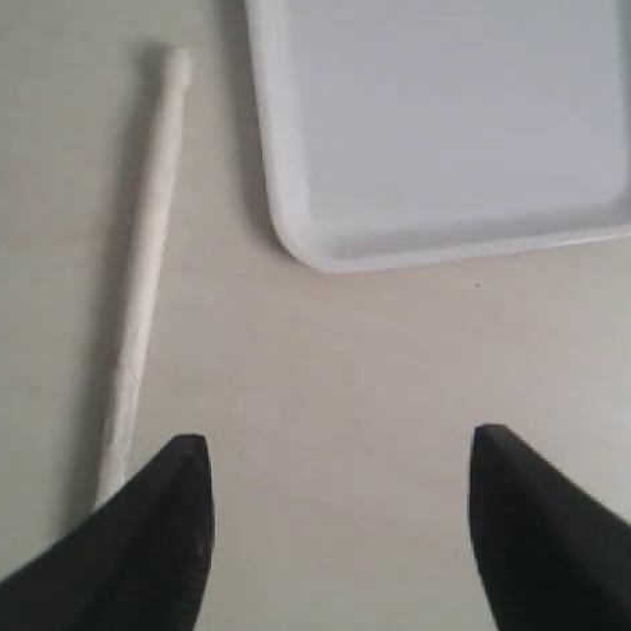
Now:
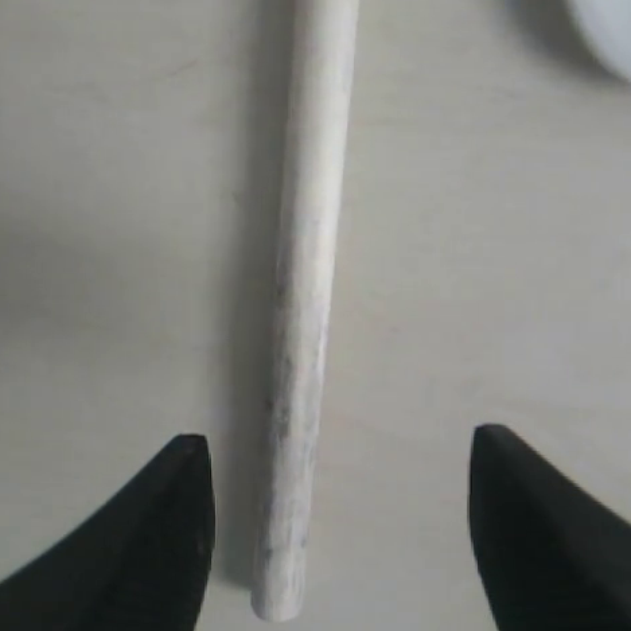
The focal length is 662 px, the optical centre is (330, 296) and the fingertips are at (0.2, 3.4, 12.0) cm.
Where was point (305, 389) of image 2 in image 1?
[124, 416]
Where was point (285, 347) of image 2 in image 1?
[115, 391]
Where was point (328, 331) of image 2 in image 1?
[140, 384]
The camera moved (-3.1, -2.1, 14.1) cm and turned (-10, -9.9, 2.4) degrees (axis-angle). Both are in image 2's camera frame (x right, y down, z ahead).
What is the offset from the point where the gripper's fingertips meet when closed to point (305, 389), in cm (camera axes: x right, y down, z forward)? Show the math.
Match in image 1: (124, 416)
Lens distortion: small
With the camera's turn undone = (124, 416) rotated by (10, 9.9, -2.4) degrees = (249, 302)
Parallax in y = 302 − 389 = -87 px
Pixels from centre = 302 − 296 = 6 px
Depth = (focal length × move down − pixels from centre × move ahead) / parallax = (662 × (-2.1) − 6 × 14.1) / (-87) = (-1390.2 − 84.6) / (-87) = -1474.8 / (-87) = 17.0 cm
Right of the camera = (x − centre x) × depth / focal length = (305 − 330) × 17.0 / 662 = -0.6 cm
Down from the camera = (y − centre y) × depth / focal length = (389 − 296) × 17.0 / 662 = 2.4 cm
From the fingertips = (right, down, depth) − fingertips = (-0.6, 2.4, 17.0) − (0.2, 3.4, 12.0) = (-0.8, -1.0, 5.0) cm
Would closing now pinch that exact spot? no
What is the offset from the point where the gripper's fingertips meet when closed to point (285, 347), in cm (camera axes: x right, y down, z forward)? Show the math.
Match in image 1: (115, 391)
Lens distortion: small
With the camera's turn undone = (115, 391) rotated by (10, 9.9, -2.4) degrees = (239, 279)
Parallax in y = 279 − 347 = -68 px
Pixels from centre = 279 − 296 = -17 px
Depth = (focal length × move down − pixels from centre × move ahead) / parallax = (662 × (-2.1) − (-17) × 14.1) / (-68) = (-1390.2 − (-239.7)) / (-68) = -1150.5 / (-68) = 16.9 cm
Right of the camera = (x − centre x) × depth / focal length = (285 − 330) × 16.9 / 662 = -1.1 cm
Down from the camera = (y − centre y) × depth / focal length = (347 − 296) × 16.9 / 662 = 1.3 cm
From the fingertips = (right, down, depth) − fingertips = (-1.1, 1.3, 16.9) − (0.2, 3.4, 12.0) = (-1.3, -2.1, 4.9) cm
Would closing now pinch that exact spot? no
